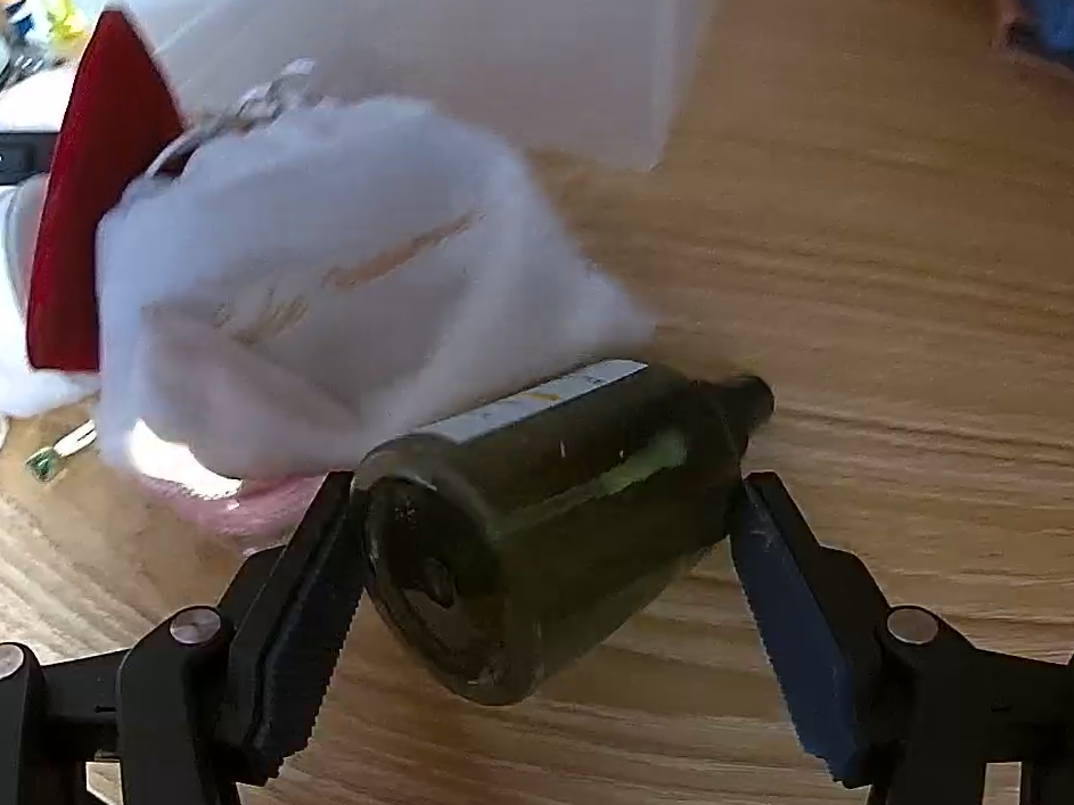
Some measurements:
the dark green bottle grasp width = 38 mm
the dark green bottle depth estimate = 87 mm
